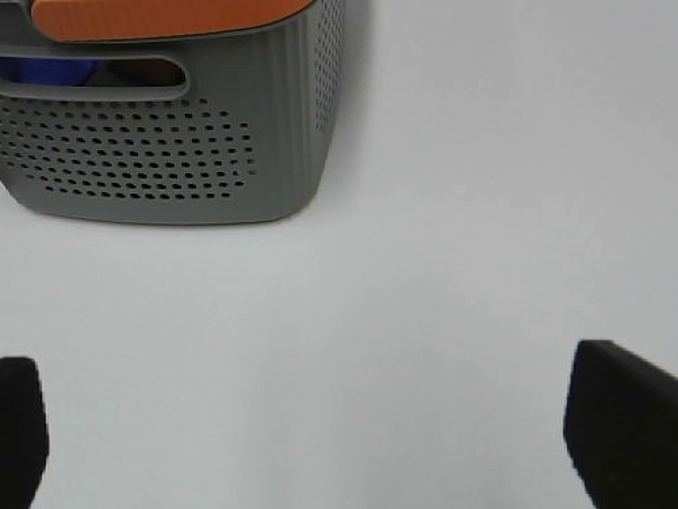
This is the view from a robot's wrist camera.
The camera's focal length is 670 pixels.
[request] Point 456,56 — depth? [metres]
[reply] approximately 0.594 metres
[request] So how far away from us is point 192,15 in this picture? [metres]
[reply] approximately 0.321 metres
[request] Farther one, the grey perforated basket located at 156,156 or point 636,366?
[reply] the grey perforated basket located at 156,156
